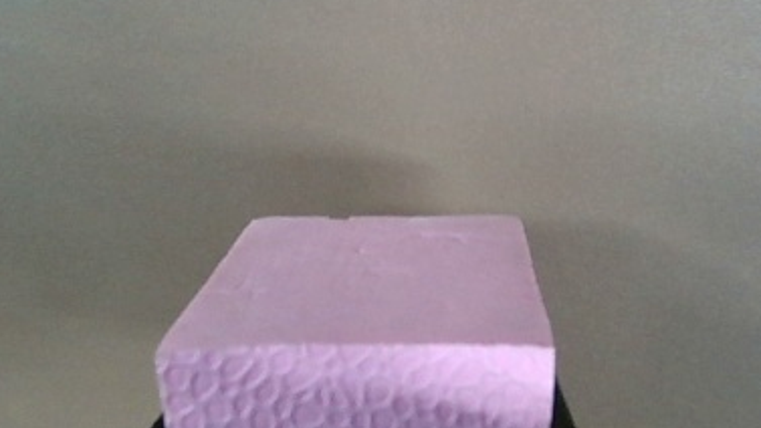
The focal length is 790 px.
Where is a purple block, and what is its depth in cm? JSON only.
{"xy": [354, 368], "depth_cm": 11.5}
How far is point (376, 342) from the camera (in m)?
0.115
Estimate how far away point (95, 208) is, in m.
0.239
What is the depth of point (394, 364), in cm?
11.5
